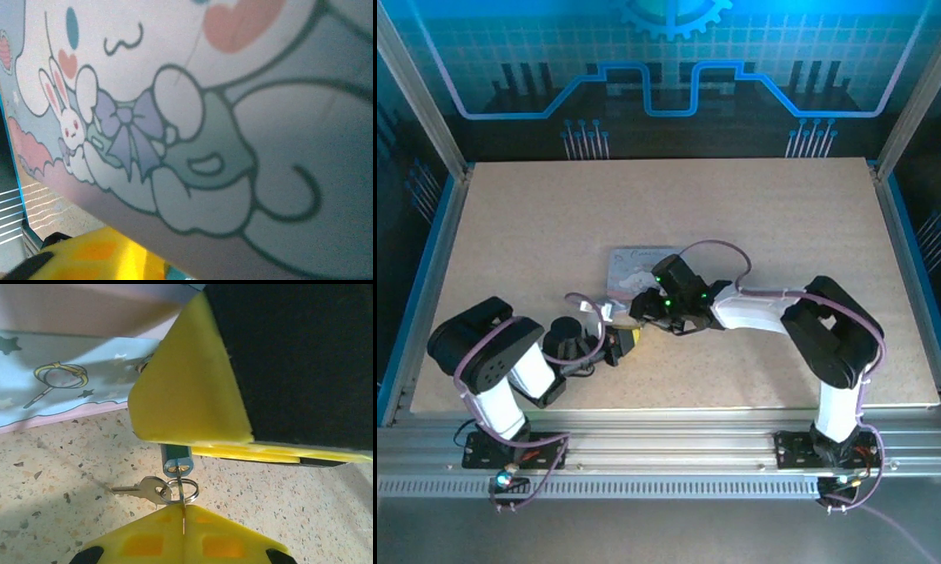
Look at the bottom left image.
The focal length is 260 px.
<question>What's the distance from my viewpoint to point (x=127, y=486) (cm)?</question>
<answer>About 12.1cm.</answer>
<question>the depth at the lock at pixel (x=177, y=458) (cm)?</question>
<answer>About 8.9cm.</answer>
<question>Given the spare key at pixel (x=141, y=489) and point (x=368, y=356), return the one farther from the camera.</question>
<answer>The spare key at pixel (x=141, y=489) is further away.</answer>
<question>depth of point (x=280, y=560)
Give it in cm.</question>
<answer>Roughly 5.9cm.</answer>
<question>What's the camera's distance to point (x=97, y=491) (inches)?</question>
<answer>Maybe 4.4in.</answer>
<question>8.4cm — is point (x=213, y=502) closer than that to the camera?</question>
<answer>Nope</answer>
